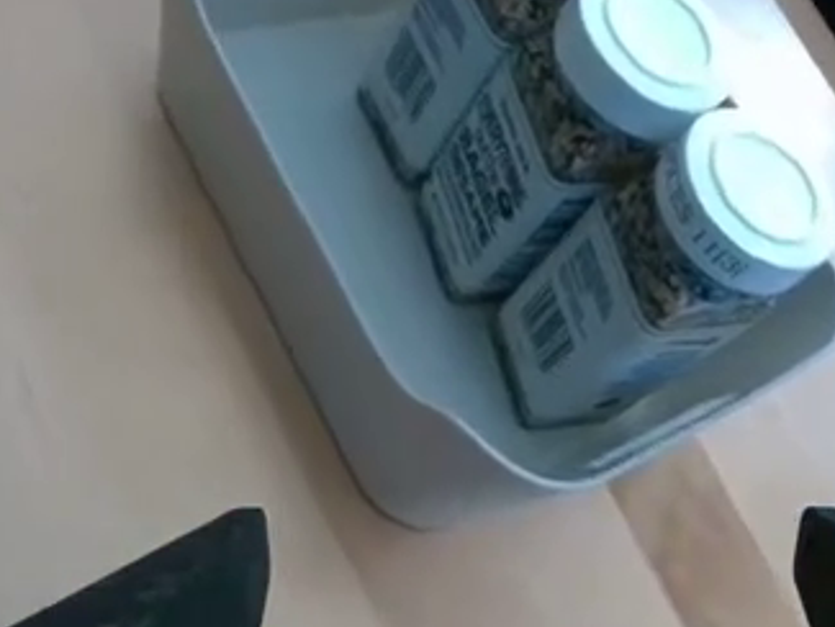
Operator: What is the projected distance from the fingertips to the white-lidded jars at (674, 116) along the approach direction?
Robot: around 10.9cm
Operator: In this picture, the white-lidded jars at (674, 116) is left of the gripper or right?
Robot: right
